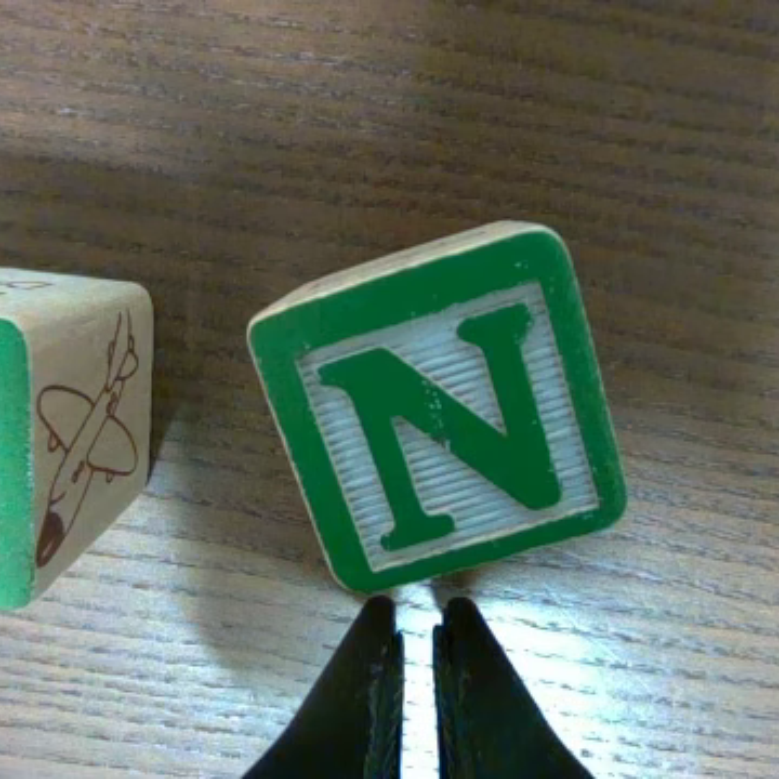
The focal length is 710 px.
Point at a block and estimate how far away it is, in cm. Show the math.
Pixel: (423, 355)
Edges: (289, 451), (595, 362)
Size in pixels = sqrt((595 - 289)**2 + (451 - 362)**2) = 319 px
Real size ~ 2.9 cm
Distance from the camera = focal length * real size / size in pixels = 710 * 2.9 / 319 = 6.5 cm
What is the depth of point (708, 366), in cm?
9.5
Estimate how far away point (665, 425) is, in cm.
9.7
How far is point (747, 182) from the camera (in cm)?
8.9
